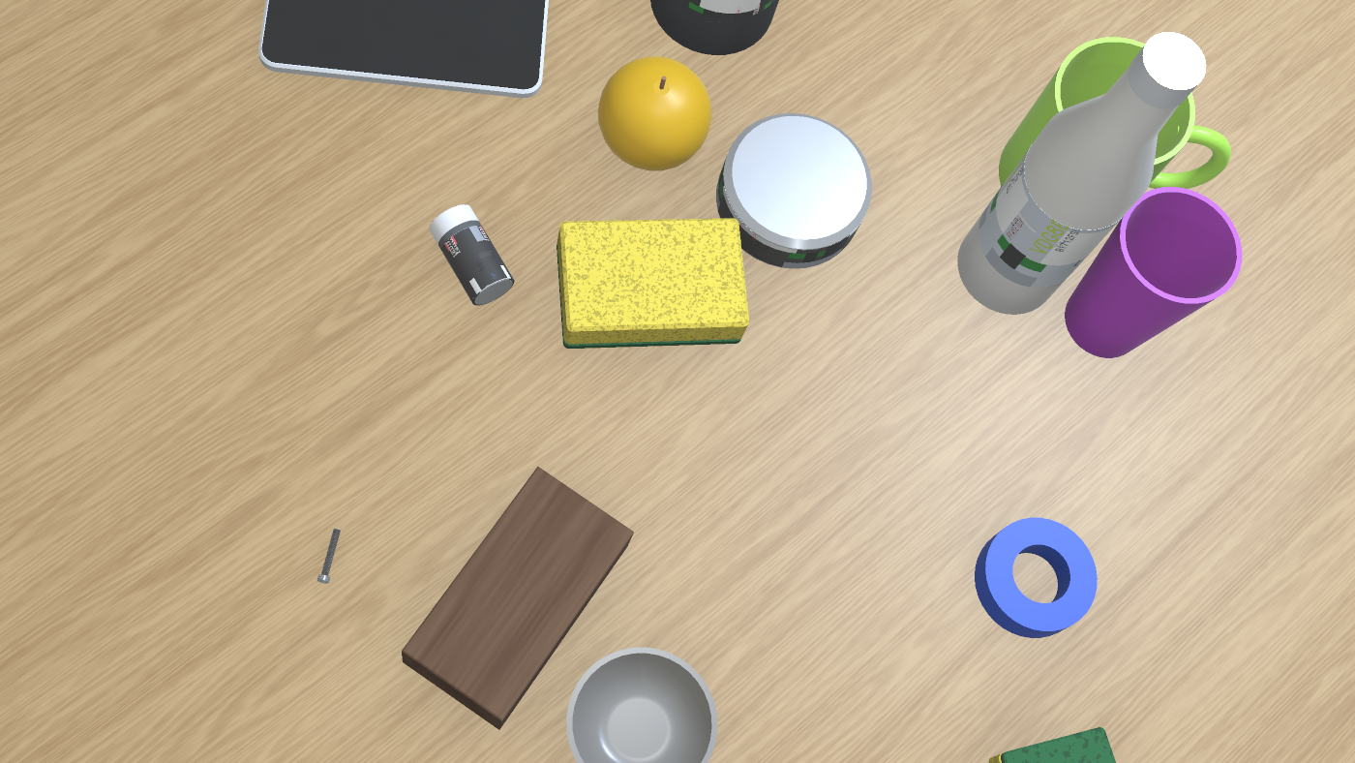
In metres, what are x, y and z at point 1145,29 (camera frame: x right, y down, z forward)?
(0.294, -0.221, 1.024)

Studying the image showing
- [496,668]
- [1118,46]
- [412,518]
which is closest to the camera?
[496,668]

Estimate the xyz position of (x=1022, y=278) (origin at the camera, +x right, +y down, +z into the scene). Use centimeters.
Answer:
(19.0, -5.7, 89.7)

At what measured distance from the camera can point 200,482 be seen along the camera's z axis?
0.844m

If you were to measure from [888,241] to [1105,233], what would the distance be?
0.139 meters

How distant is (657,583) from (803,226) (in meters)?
0.213

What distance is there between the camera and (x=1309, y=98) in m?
1.024

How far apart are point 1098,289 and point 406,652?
414 mm

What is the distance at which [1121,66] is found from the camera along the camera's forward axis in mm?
924

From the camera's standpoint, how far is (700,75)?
3.175ft

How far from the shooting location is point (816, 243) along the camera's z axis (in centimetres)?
90.3

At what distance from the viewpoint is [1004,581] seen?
34.12 inches

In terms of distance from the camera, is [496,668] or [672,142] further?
[672,142]

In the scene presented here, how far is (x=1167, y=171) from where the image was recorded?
0.990m

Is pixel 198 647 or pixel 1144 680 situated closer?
pixel 198 647

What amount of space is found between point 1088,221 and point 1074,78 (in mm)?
146

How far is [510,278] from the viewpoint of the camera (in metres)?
0.884
